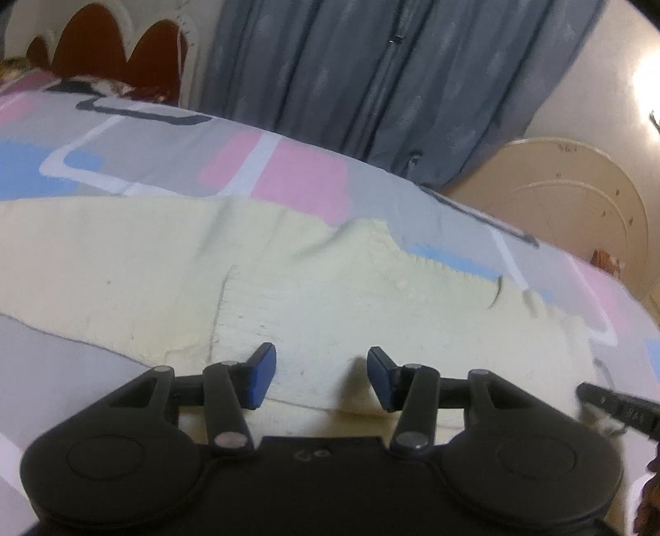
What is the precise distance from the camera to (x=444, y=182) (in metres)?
1.101

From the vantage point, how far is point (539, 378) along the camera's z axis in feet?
0.651

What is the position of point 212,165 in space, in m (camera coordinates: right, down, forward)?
(-0.110, -0.115, 0.280)

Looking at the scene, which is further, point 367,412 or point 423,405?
point 367,412

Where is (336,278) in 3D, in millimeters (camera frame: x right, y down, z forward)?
(10, -1, 211)

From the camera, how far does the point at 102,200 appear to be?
0.196 m

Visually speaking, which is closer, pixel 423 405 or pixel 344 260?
pixel 423 405

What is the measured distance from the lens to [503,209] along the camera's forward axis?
1.216 meters

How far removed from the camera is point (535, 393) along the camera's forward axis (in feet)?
0.607

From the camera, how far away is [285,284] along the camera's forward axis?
19.3cm

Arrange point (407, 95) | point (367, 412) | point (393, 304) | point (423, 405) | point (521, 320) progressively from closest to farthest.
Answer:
point (423, 405), point (367, 412), point (393, 304), point (521, 320), point (407, 95)

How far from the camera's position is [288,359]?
156 mm

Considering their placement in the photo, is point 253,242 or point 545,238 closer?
point 253,242

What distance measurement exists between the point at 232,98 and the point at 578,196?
1661 millimetres

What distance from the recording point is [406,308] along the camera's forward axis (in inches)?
8.32

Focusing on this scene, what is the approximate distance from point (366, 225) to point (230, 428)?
0.703ft

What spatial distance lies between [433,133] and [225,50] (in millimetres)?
865

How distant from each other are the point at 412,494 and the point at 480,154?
4.104ft

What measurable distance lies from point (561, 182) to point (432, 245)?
1.352 m

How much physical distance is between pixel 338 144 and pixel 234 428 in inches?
48.49

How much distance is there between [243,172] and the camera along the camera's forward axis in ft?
0.939

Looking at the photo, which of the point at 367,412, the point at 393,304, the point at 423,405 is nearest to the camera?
the point at 423,405

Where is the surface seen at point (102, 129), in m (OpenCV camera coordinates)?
(-0.274, -0.188, 0.275)
